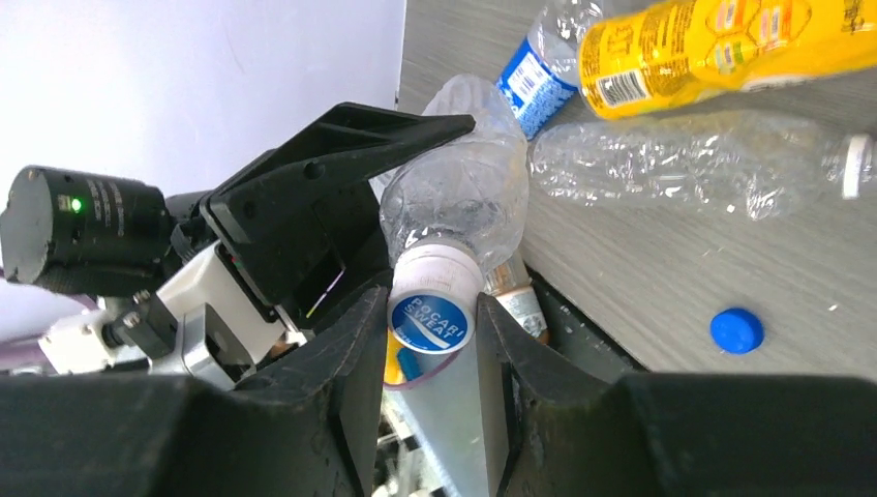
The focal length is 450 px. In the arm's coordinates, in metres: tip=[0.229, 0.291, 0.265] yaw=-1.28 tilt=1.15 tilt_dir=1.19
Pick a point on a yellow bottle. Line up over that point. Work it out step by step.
Yellow bottle: pixel (689, 51)
Where the gripper would land: (795, 223)
Gap right in the picture: about -0.038 m
Gap up in the picture: about 0.096 m
Picture right, in the arm's axes = (cos(yaw), sin(yaw)) = (cos(-1.28), sin(-1.28)) = (0.287, -0.958)
Picture up, in the arm's axes = (-sin(yaw), cos(yaw)) = (0.958, 0.287)
Move = gap right * picture right + gap up * picture up = -0.038 * (0.287, -0.958) + 0.096 * (0.958, 0.287) = (0.081, 0.064) m
Goal = tip + move = (0.229, 0.291) + (0.081, 0.064) = (0.310, 0.355) m
Distance to move = sqrt(0.081^2 + 0.064^2) = 0.103 m
Lined up already (within 0.02 m)? 0.103 >= 0.02, so no
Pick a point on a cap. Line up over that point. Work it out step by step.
Cap: pixel (735, 326)
Where the gripper would land: (795, 223)
Gap right in the picture: about -0.017 m
Gap up in the picture: about -0.073 m
Picture right, in the arm's axes = (cos(yaw), sin(yaw)) = (cos(-1.28), sin(-1.28)) = (0.287, -0.958)
Picture up, in the arm's axes = (-sin(yaw), cos(yaw)) = (0.958, 0.287)
Move = gap right * picture right + gap up * picture up = -0.017 * (0.287, -0.958) + (-0.073) * (0.958, 0.287) = (-0.075, -0.005) m
Goal = tip + move = (0.229, 0.291) + (-0.075, -0.005) = (0.154, 0.286) m
Distance to move = sqrt((-0.075)^2 + (-0.005)^2) = 0.075 m
Lined up already (within 0.02 m)? 0.075 >= 0.02, so no
